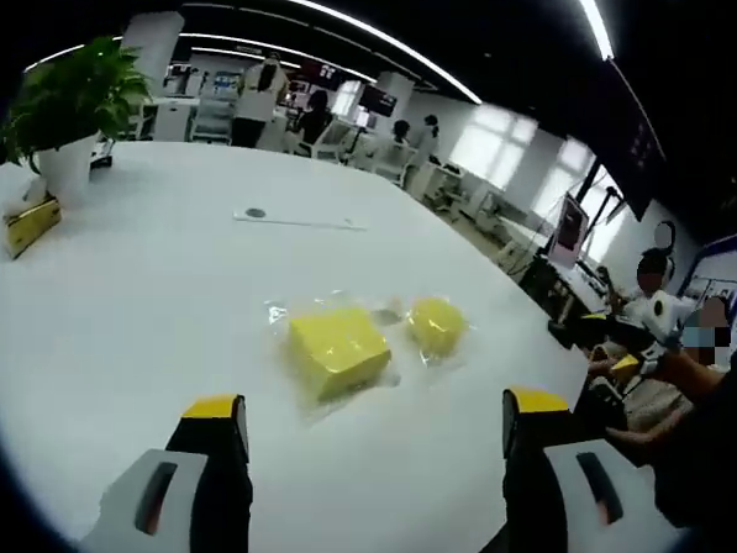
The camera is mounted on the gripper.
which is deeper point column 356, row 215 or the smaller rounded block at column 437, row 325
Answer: point column 356, row 215
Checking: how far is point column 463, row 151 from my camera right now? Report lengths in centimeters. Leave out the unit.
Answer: 485.3
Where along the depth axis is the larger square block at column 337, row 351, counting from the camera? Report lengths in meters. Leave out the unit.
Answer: 0.232
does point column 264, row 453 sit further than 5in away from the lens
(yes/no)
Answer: yes
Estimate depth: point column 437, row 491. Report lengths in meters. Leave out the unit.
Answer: 0.176
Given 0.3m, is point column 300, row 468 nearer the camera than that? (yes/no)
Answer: yes
